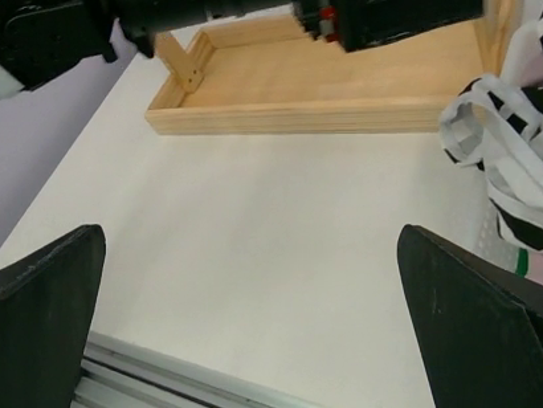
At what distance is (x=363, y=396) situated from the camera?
1.686 ft

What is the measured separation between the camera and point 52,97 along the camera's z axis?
3.440ft

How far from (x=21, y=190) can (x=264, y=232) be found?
58.5 cm

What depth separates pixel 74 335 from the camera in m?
0.126

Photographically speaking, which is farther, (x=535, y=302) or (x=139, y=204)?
(x=139, y=204)

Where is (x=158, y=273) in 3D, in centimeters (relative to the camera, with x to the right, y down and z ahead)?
(-15.9, 9.6, 72.8)

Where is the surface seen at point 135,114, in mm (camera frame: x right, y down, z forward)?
(-268, -177, 1007)

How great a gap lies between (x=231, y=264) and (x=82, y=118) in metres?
0.625

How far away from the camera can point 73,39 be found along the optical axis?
0.969 feet

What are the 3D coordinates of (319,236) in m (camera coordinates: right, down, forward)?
(0.059, 0.039, 0.647)

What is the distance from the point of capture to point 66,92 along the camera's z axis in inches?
42.34

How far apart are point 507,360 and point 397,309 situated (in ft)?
1.563

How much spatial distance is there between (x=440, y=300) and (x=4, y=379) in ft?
0.296

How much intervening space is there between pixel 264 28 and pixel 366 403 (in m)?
0.663

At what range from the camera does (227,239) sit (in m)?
0.710

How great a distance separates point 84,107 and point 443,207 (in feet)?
2.718

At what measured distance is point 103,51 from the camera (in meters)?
0.305

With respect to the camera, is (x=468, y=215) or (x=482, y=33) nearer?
(x=468, y=215)

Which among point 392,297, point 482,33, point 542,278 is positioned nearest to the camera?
point 542,278

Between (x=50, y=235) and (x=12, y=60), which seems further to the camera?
(x=50, y=235)

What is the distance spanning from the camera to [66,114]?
42.51 inches

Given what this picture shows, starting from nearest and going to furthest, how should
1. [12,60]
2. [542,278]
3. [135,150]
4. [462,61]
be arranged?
[12,60], [542,278], [462,61], [135,150]

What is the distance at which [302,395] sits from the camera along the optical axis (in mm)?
540
